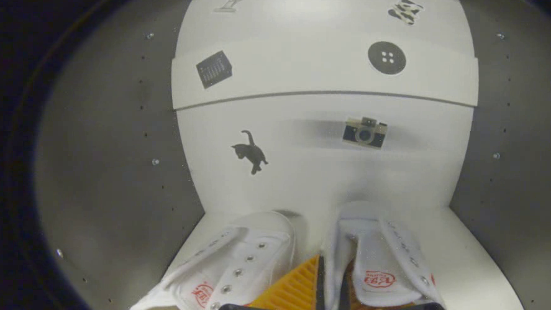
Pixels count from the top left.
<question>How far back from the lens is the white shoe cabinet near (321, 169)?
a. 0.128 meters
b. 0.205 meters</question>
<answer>b. 0.205 meters</answer>
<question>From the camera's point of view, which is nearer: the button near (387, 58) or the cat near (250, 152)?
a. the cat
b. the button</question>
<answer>b. the button</answer>
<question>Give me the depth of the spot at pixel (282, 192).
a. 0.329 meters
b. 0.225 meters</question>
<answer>b. 0.225 meters</answer>
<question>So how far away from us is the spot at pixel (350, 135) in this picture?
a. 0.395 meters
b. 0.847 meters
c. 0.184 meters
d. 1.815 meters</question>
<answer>c. 0.184 meters</answer>
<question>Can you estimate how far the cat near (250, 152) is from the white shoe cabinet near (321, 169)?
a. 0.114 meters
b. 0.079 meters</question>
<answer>b. 0.079 meters</answer>
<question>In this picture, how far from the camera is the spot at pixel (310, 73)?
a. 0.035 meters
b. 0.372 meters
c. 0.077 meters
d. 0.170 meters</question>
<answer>d. 0.170 meters</answer>
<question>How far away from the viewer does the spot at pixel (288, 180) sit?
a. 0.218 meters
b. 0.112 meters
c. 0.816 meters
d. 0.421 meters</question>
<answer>a. 0.218 meters</answer>
